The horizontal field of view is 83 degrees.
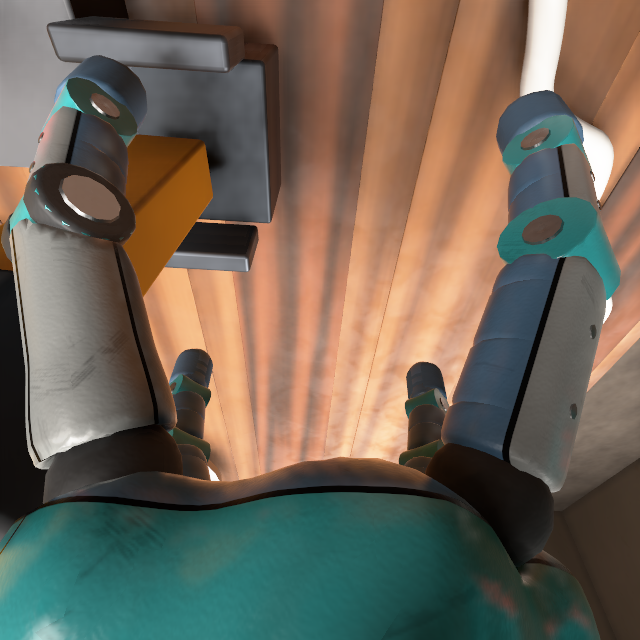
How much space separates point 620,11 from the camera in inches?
6.35

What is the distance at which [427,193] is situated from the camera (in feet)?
0.727

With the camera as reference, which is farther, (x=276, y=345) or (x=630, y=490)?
(x=630, y=490)

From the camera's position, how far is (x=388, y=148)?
0.677 ft

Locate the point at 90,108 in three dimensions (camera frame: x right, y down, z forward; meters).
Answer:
(-0.044, -0.041, 0.069)

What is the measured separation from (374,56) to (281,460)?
44.6 centimetres

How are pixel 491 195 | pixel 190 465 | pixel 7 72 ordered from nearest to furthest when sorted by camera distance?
1. pixel 190 465
2. pixel 7 72
3. pixel 491 195

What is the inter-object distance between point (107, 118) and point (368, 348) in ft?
0.904

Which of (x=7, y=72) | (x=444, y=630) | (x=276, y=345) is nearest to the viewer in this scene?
(x=444, y=630)

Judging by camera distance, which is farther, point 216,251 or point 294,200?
point 294,200

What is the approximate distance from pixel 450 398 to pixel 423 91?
11.32 inches

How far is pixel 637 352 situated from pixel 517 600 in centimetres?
187.1

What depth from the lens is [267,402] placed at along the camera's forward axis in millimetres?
385

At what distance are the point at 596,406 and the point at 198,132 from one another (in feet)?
6.907

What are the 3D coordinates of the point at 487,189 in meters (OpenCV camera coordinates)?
(0.102, -0.080, 0.219)

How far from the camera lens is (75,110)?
0.217ft

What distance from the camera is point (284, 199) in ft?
0.744

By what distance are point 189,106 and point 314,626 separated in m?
0.175

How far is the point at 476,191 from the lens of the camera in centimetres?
22.0

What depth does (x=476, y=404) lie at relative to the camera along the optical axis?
0.161ft

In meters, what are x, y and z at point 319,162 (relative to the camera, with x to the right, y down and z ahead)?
(0.000, -0.093, 0.211)

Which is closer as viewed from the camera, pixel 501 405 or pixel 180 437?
pixel 501 405

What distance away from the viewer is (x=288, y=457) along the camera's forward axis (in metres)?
0.472
